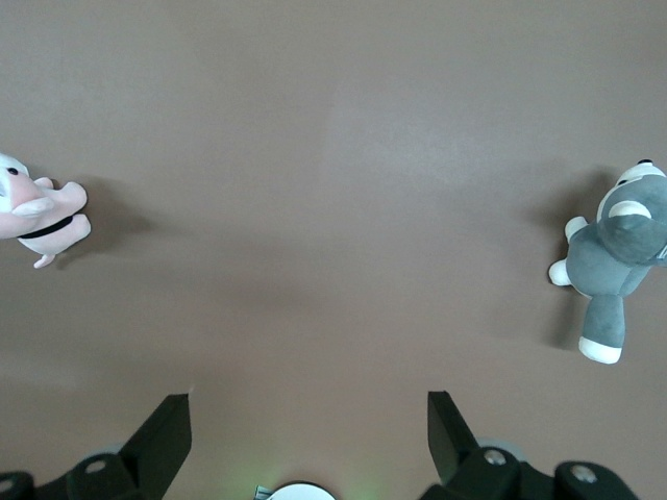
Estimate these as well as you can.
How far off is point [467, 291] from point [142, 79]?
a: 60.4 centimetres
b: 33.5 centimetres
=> a: 60.4 centimetres
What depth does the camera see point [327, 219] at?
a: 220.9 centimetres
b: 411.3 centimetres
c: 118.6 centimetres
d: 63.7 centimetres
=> d: 63.7 centimetres
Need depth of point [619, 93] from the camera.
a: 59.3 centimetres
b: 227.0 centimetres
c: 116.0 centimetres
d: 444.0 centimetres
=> a: 59.3 centimetres
